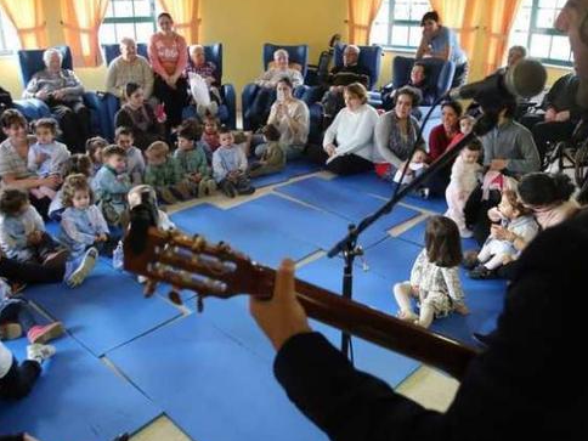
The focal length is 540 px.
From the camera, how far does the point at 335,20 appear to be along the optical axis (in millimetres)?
8626

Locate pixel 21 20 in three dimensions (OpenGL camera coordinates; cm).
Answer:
(-345, 255, -694)

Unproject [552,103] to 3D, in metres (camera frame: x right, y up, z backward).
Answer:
(2.60, 1.18, -5.31)

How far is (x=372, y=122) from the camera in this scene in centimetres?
540

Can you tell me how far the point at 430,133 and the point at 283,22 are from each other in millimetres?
4507

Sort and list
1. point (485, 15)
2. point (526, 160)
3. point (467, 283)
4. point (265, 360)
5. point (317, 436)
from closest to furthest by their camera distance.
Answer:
point (317, 436) → point (265, 360) → point (467, 283) → point (526, 160) → point (485, 15)

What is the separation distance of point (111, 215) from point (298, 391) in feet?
12.7

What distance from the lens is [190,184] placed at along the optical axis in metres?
5.07

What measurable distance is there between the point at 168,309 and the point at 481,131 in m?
2.42

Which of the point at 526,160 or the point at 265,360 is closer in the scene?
the point at 265,360

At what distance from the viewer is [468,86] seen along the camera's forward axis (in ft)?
4.47

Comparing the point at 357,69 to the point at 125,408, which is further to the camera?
the point at 357,69

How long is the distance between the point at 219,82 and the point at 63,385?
17.6 ft

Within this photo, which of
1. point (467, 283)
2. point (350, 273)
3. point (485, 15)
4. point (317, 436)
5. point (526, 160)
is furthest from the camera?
point (485, 15)

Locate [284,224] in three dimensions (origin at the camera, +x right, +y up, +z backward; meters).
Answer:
(-0.07, -0.03, -4.47)

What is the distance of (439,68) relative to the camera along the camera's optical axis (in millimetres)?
6680

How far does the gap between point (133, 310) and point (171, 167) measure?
2043 millimetres

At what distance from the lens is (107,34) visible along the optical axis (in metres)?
7.96

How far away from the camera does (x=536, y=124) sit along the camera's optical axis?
540 cm

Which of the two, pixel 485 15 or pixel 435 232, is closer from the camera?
pixel 435 232

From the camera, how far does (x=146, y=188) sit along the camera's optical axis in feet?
13.1

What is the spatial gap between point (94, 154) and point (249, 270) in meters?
4.28

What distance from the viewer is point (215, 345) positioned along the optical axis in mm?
2993
